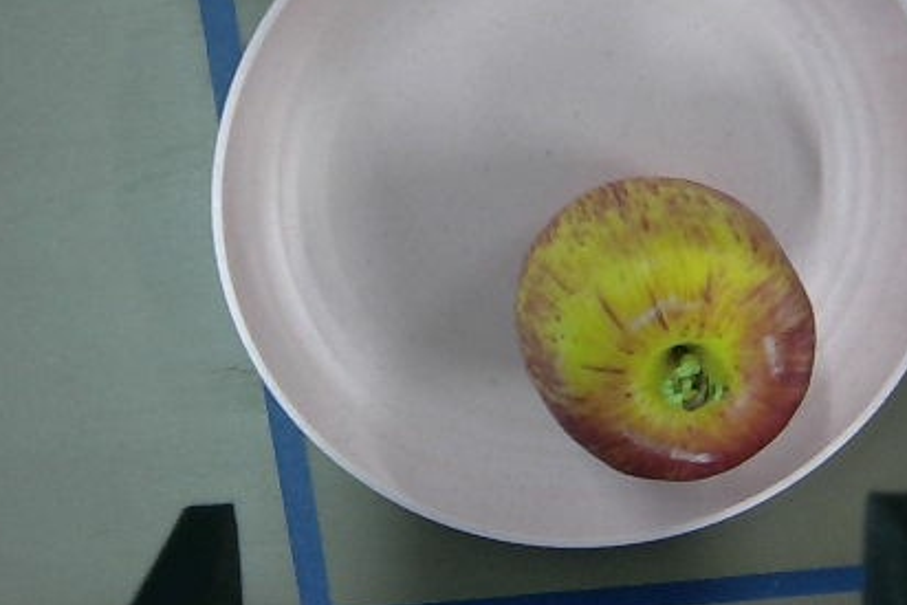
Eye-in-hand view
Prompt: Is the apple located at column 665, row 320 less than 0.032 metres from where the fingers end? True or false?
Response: false

